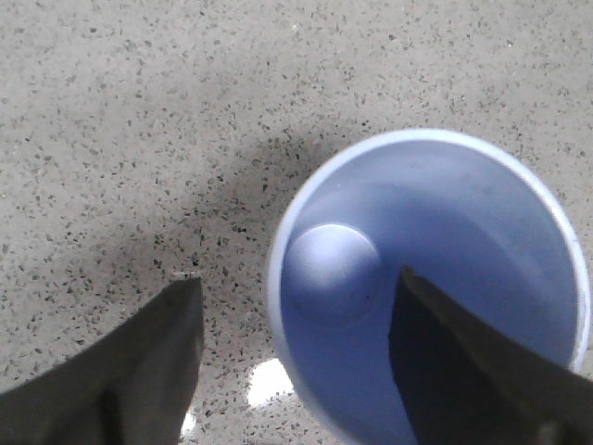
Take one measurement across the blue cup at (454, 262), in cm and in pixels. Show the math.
Real span ≈ 7.7 cm
Edge pixels: (275, 343), (563, 213)
Span in pixels = √((563 − 275)² + (343 − 213)²) = 316 px
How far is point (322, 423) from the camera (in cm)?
9.8
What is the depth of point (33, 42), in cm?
20.3
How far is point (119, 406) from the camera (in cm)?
7.2
